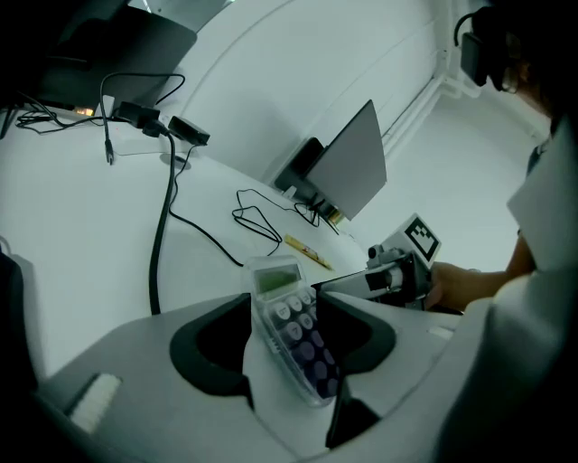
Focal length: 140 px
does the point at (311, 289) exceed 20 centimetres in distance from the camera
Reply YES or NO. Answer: NO
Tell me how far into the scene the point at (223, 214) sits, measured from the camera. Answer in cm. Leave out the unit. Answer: 20.2
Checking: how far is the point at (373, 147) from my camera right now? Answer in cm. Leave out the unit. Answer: 45.6
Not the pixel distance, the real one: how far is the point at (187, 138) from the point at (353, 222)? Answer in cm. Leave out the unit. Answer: 120.8
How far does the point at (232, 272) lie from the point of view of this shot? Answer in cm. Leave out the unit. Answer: 13.8
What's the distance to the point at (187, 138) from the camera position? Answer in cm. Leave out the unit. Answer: 21.4
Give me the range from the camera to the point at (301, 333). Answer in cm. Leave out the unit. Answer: 9.5
